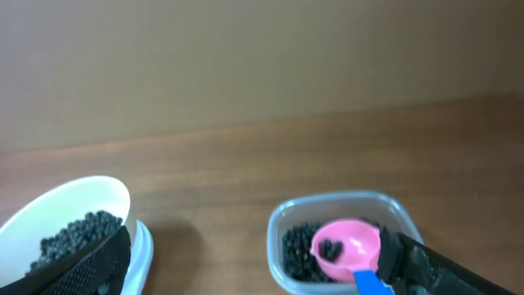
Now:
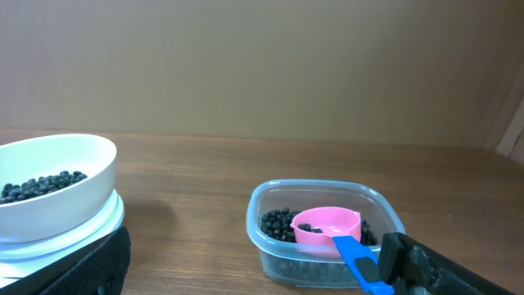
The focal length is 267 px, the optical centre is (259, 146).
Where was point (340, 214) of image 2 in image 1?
[360, 228]
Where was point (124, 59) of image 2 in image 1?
[112, 68]
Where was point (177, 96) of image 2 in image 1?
[176, 94]
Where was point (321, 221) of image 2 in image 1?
[342, 236]
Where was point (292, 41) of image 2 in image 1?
[288, 13]
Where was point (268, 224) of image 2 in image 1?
[290, 245]
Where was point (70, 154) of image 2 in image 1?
[88, 197]
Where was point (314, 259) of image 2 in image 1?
out of view
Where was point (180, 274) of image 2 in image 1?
out of view
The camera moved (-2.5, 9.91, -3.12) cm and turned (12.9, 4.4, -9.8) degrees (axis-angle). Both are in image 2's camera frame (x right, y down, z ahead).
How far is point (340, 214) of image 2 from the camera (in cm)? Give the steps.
Match in image 1: (360, 228)
Lens distortion: small
With the camera's turn undone = (360, 228) rotated by (-12.9, -4.4, 9.8) degrees = (325, 313)
Shift in y = 313 - 214 = 99 px
Pixels from centre = 313 - 146 = 167 px
Depth = (focal length * move down - pixels from centre * move ahead) / shift = (267 * 9.91 - 167 * (-3.12)) / 99 = (2645.97 - (-521.04)) / 99 = 3167.01 / 99 = 32.0 cm
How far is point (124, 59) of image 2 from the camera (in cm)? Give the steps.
Match in image 1: (112, 68)
Lens distortion: small
With the camera's turn undone = (112, 68) rotated by (-12.9, -4.4, 9.8) degrees = (103, 103)
Shift in y = 103 - 59 = 44 px
Pixels from centre = 103 - 146 = -43 px
Depth = (focal length * move down - pixels from centre * move ahead) / shift = (267 * 9.91 - (-43) * (-3.12)) / 44 = (2645.97 - 134.16) / 44 = 2511.81 / 44 = 57.1 cm
